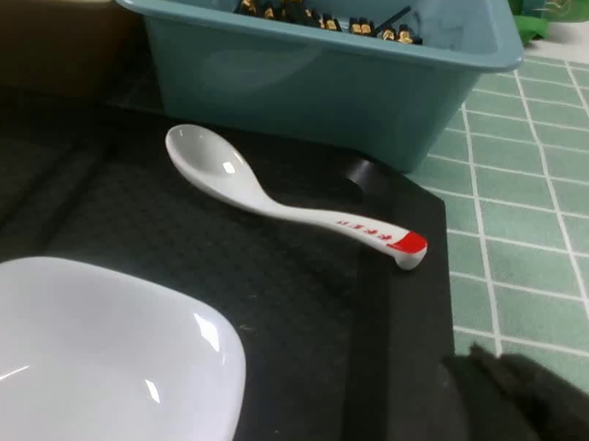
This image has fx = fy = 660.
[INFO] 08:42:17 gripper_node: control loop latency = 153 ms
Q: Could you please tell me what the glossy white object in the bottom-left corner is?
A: A white bowl or dish
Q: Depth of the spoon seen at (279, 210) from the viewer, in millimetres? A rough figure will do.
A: roughly 351 millimetres
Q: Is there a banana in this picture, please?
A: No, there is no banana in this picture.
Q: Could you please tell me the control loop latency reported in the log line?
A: The reported control loop latency is 153 ms.
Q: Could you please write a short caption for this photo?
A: Assorted kitchen items sit on a dark surface beside green tiles.
